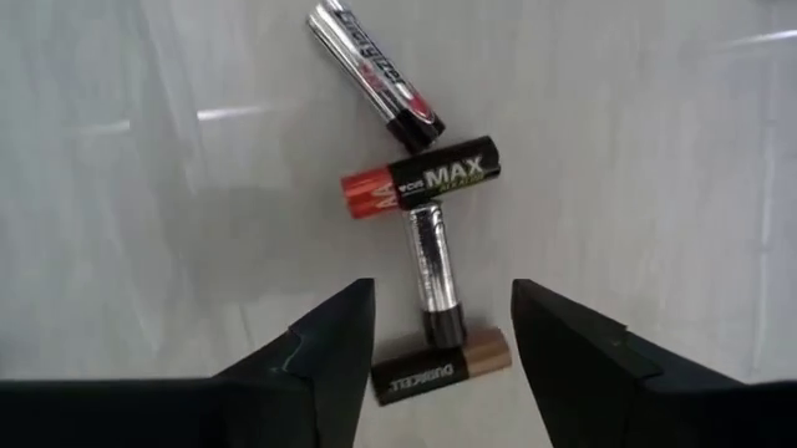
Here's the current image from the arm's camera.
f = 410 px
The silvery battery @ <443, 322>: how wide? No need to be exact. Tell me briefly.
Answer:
About 1 cm across.
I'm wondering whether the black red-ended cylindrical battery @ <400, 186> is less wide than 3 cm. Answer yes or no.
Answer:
Yes.
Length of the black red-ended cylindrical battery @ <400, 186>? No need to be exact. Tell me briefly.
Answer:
around 5 cm
